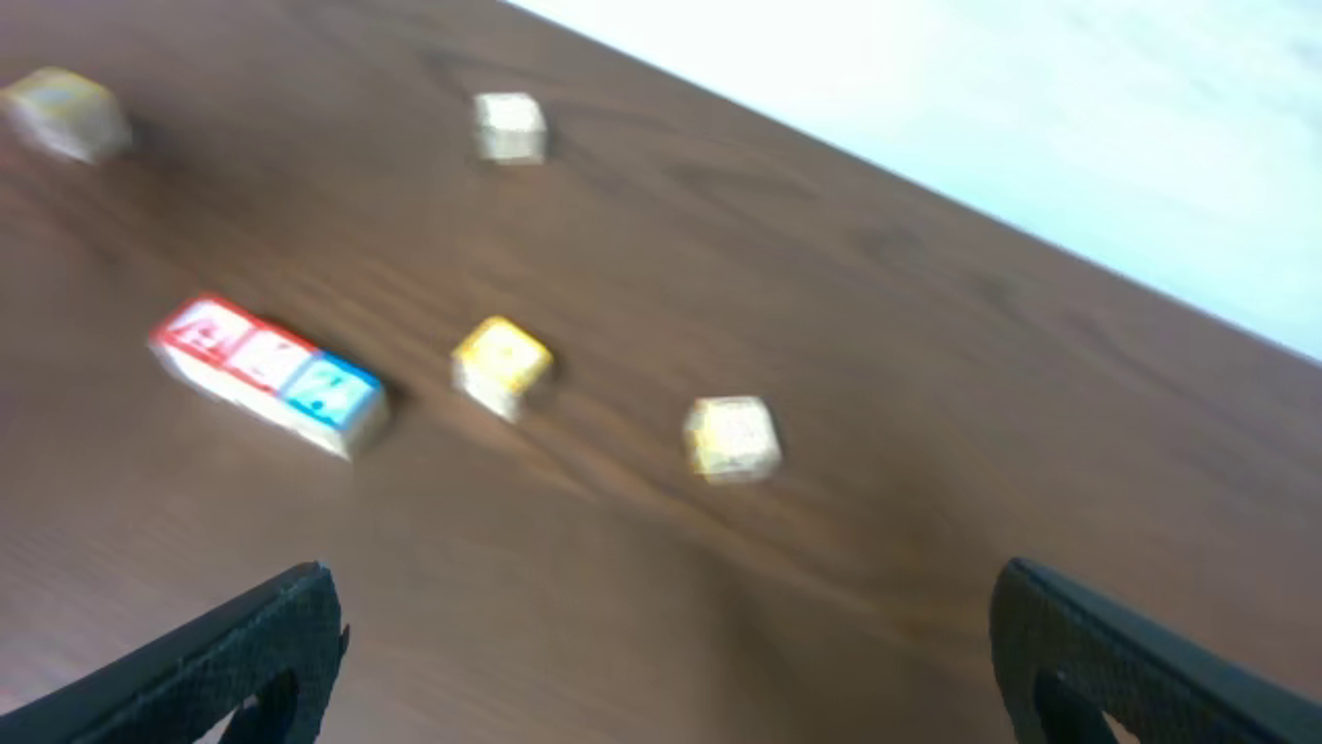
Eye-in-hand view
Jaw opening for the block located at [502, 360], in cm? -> ~4cm
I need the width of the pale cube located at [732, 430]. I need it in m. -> ~0.04m
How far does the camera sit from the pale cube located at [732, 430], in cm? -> ~33cm
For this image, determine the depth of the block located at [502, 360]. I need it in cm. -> ~32cm
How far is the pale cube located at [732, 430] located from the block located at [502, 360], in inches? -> ~5in
